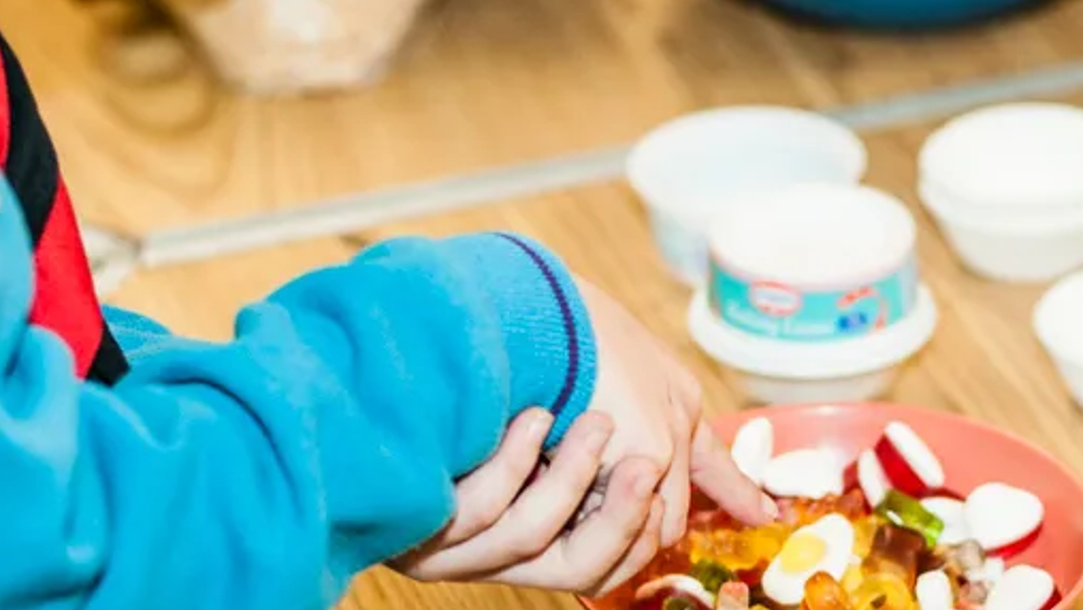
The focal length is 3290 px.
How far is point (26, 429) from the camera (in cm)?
72.4
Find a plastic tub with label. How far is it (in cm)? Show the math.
Pixel: (813, 293)
Endpoints: (691, 306), (926, 289)
Size in the image = sqrt((926 - 691)^2 + (306 - 289)^2) = 236 px
Real size: about 7.5 cm
Depth = focal length * real size / size in the image = 3290 * 7.5 / 236 = 104.6 cm
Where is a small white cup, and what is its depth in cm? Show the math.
Pixel: (728, 167)
Endpoints: (644, 203), (847, 129)
Size in the image = sqrt((847 - 644)^2 + (203 - 129)^2) = 216 px
Real size: about 7.7 cm
Depth = focal length * real size / size in the image = 3290 * 7.7 / 216 = 117.3 cm
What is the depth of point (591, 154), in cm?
122.9
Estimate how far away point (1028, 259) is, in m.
1.091
